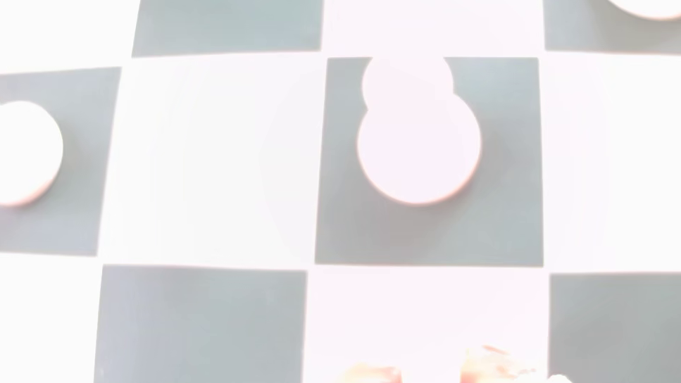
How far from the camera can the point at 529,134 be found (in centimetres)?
14.2

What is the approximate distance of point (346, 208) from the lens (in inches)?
5.64

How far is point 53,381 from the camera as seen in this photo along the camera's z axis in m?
0.14

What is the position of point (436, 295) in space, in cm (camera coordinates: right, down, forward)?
(1.5, 1.6, 13.7)

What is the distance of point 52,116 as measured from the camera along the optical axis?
0.516ft

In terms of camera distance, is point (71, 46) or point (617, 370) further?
point (71, 46)

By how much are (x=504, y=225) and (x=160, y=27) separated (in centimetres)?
7.4

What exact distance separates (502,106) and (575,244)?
0.087 ft

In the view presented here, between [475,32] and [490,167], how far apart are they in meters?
0.03

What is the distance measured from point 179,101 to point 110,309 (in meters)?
0.04

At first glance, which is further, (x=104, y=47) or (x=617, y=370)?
(x=104, y=47)

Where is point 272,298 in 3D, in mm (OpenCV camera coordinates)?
(-11, 17, 140)

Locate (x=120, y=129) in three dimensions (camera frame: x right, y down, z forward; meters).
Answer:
(-0.040, -0.011, 0.154)

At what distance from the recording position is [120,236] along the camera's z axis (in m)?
0.15

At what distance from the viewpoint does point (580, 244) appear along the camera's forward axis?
0.444 feet

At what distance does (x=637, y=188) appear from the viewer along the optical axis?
0.448 feet

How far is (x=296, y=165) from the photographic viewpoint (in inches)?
5.77

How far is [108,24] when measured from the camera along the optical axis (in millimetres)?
162

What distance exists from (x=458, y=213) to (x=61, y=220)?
0.07 m

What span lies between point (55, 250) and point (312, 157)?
0.05 meters
